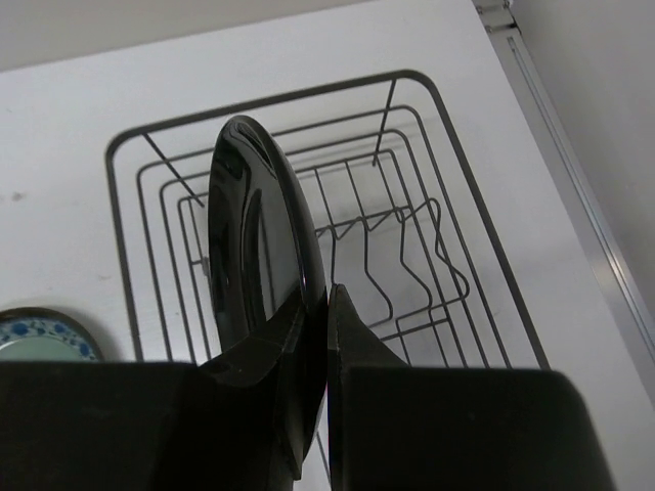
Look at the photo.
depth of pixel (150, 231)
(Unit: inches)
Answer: 15.0 in.
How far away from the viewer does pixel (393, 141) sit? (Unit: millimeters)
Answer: 417 mm.
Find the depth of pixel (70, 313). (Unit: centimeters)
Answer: 35.9 cm.
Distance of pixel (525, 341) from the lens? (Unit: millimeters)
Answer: 373 mm.
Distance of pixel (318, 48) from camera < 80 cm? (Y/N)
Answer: Y.
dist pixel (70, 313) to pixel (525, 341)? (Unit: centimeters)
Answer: 41.8 cm.
